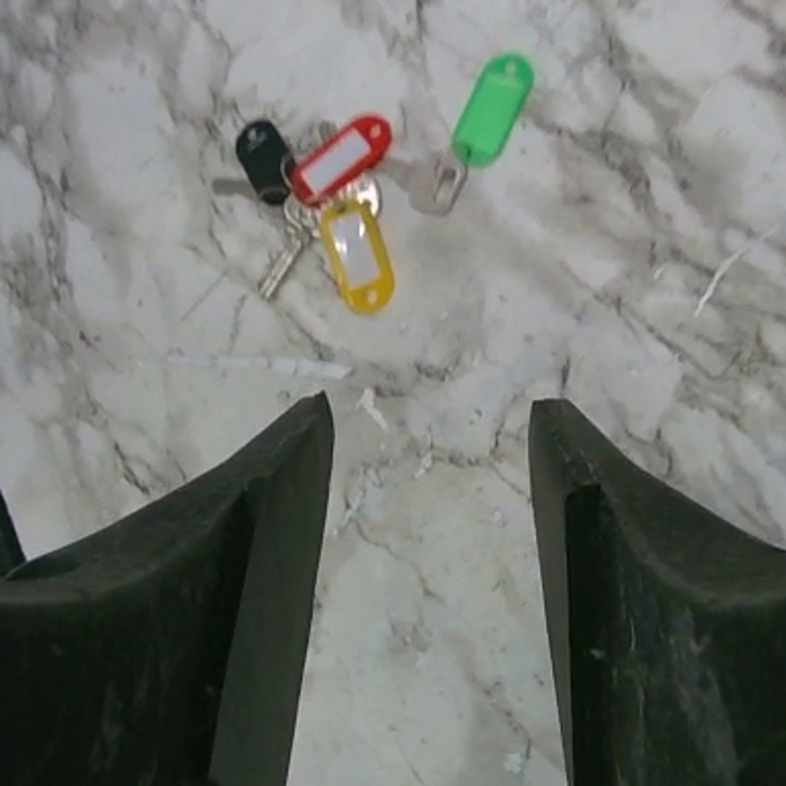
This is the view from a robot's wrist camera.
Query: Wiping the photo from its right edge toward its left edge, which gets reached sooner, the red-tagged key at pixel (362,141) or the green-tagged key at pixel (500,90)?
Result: the green-tagged key
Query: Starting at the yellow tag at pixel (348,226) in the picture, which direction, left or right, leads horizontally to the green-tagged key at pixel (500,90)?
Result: right
